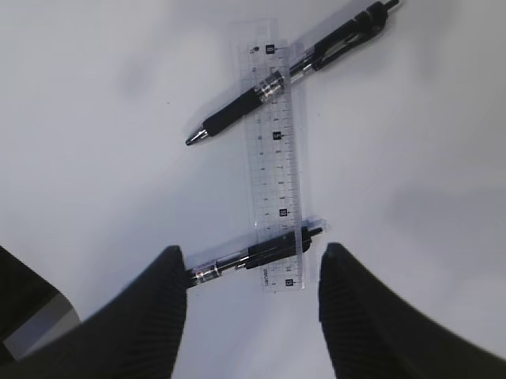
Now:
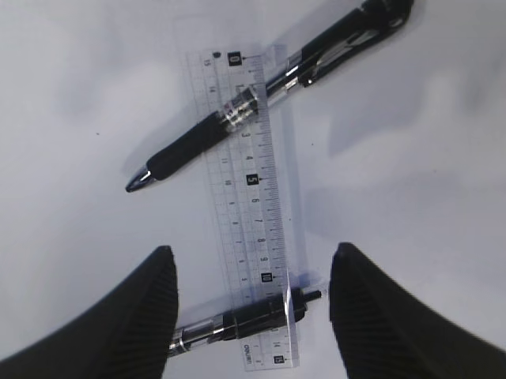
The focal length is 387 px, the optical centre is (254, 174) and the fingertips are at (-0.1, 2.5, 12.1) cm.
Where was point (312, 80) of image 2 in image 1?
[320, 66]
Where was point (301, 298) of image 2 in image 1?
[308, 233]
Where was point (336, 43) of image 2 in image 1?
[337, 41]
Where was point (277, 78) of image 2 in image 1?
[297, 64]
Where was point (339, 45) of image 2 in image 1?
[339, 43]
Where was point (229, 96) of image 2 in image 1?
[265, 75]
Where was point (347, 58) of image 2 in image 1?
[345, 52]
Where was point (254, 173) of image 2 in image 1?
[278, 131]
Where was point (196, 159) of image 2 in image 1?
[238, 120]
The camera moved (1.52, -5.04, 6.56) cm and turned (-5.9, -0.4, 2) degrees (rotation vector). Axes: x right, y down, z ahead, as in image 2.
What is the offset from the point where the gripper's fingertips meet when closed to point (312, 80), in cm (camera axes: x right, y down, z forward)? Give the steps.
Match in image 1: (320, 66)
Lens distortion: small
Corrected for the turn = (320, 66) rotated by (5.9, 0.4, -2) degrees = (321, 19)
Shift in y = 19 − 80 = -61 px
Pixels from centre = 19 − 174 = -155 px
Depth = (focal length × move down − pixels from centre × move ahead) ÷ shift = (387 × (-5.04) − (-155) × 6.56) ÷ (-61) = (-1950.48 − (-1016.8)) ÷ (-61) = -933.68 ÷ (-61) = 15.3 cm
Right of the camera = (x − centre x) × depth ÷ focal length = (312 − 254) × 15.3 ÷ 387 = 2.3 cm
Down from the camera = (y − centre y) × depth ÷ focal length = (80 − 174) × 15.3 ÷ 387 = -3.7 cm
Offset = (right, down, depth) − fingertips = (2.3, -3.7, 15.3) − (-0.1, 2.5, 12.1) = (2.4, -6.2, 3.2) cm
If I closed now, would that point be between the fingertips? no
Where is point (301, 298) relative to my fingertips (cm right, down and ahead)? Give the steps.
Match in image 1: (308, 233)
Lens distortion: small
Corrected for the turn = (308, 233) rotated by (5.9, 0.4, -2) degrees = (312, 191)
Shift in y = 191 − 298 = -107 px
Pixels from centre = 191 − 174 = 17 px
Depth = (focal length × move down − pixels from centre × move ahead) ÷ shift = (387 × (-5.04) − 17 × 6.56) ÷ (-107) = (-1950.48 − 111.52) ÷ (-107) = -2062 ÷ (-107) = 19.3 cm
Right of the camera = (x − centre x) × depth ÷ focal length = (301 − 254) × 19.3 ÷ 387 = 2.3 cm
Down from the camera = (y − centre y) × depth ÷ focal length = (298 − 174) × 19.3 ÷ 387 = 6.2 cm
Offset = (right, down, depth) − fingertips = (2.3, 6.2, 19.3) − (-0.1, 2.5, 12.1) = (2.4, 3.7, 7.2) cm
If I closed now, would that point be between the fingertips? no
